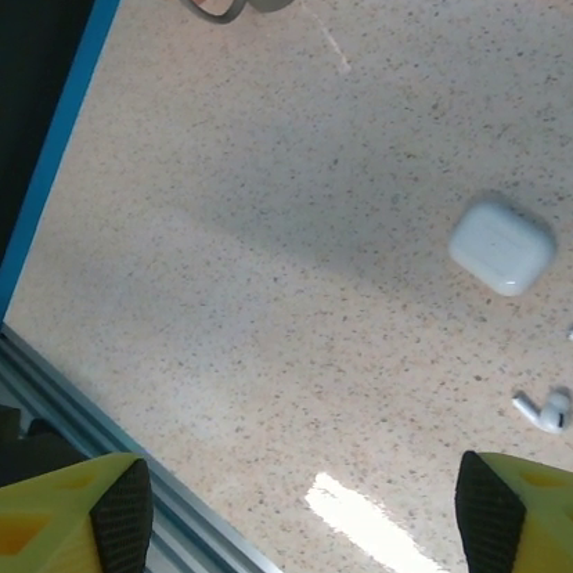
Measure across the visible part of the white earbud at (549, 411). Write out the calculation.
Real size ≈ 2.7 cm
Edges: (522, 414), (571, 409)
Size in pixels = √((571 − 522)² + (414 − 409)²) = 49 px
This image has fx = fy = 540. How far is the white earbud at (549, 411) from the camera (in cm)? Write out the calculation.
Distance = focal length × real size / size in pixels = 540 × 2.7 / 49 = 29.8 cm
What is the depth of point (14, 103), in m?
0.679
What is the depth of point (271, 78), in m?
0.483
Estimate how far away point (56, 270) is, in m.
0.630
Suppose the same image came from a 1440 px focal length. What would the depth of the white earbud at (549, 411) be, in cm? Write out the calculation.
Distance = focal length × real size / size in pixels = 1440 × 2.7 / 49 = 79.3 cm
